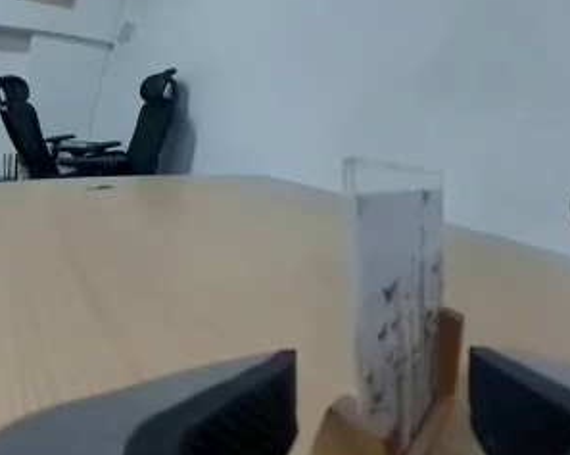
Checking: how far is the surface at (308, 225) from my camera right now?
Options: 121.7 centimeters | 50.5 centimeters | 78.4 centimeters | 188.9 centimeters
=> 50.5 centimeters
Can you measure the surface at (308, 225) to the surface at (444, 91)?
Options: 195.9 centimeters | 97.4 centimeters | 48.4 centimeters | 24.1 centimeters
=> 48.4 centimeters
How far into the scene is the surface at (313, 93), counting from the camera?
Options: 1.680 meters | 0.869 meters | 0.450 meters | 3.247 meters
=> 0.869 meters
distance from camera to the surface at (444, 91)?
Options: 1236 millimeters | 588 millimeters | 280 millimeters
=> 588 millimeters
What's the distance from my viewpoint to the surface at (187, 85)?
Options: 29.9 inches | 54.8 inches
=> 54.8 inches
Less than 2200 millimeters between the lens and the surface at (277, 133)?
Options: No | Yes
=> Yes
